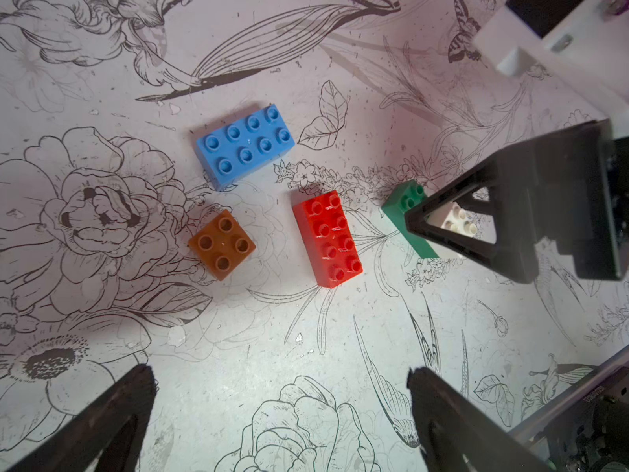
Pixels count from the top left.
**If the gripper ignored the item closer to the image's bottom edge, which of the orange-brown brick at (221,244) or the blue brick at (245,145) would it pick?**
the blue brick

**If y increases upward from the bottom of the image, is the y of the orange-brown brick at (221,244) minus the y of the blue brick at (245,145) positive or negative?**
negative

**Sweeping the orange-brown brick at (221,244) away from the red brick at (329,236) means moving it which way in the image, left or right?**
left

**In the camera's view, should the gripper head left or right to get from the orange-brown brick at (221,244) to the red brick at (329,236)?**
right

